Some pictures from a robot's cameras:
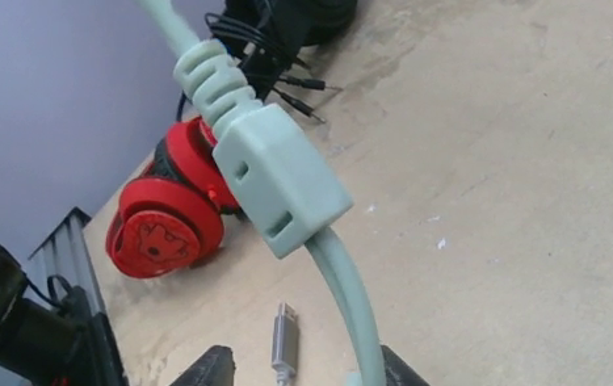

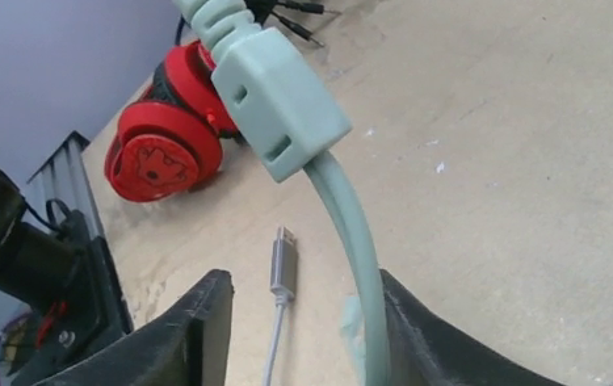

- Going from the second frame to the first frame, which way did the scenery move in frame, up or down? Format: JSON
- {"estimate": "down"}
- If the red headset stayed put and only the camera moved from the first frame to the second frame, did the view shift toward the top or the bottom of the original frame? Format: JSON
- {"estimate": "the bottom"}
